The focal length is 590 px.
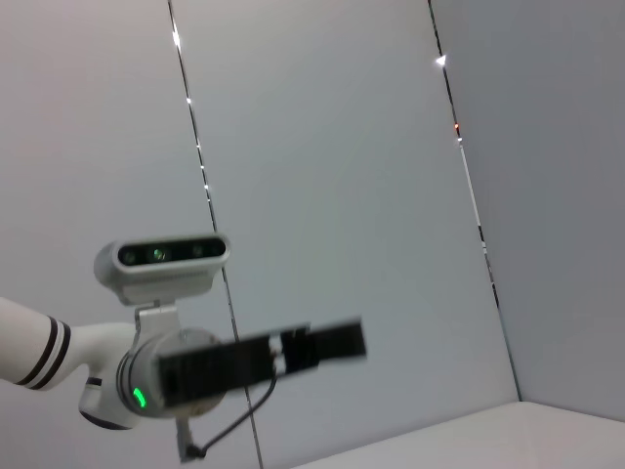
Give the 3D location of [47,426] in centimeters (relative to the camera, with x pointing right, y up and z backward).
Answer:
(-32.6, -22.9, -71.7)

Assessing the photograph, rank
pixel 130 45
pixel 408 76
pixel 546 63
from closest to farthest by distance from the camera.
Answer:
pixel 546 63 < pixel 130 45 < pixel 408 76

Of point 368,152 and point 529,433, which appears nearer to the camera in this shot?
point 529,433

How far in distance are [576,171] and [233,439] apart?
0.540 m

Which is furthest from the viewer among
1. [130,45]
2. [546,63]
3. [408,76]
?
[408,76]

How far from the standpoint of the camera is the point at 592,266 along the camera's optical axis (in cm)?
69.1

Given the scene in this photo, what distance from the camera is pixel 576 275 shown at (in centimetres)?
72.0

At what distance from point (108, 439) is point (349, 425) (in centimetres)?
31.2

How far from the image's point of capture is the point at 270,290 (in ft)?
2.659

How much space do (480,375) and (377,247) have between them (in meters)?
0.243

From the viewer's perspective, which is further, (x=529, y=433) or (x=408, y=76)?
(x=408, y=76)

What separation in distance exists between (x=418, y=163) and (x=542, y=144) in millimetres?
202

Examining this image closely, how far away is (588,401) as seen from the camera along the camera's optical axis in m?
0.745

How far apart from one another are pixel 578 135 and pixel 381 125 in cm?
29.4

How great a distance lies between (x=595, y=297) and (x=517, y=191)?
17.5 centimetres

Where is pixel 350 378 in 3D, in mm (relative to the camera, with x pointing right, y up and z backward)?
(43, -200, -828)

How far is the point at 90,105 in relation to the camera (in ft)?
2.515

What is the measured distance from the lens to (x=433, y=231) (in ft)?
2.904

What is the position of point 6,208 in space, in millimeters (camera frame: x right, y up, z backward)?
(-381, 33, -727)

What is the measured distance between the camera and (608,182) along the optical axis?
642mm

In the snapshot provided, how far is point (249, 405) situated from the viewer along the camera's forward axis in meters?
0.793

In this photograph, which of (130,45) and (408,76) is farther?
(408,76)

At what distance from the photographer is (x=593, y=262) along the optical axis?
688 mm
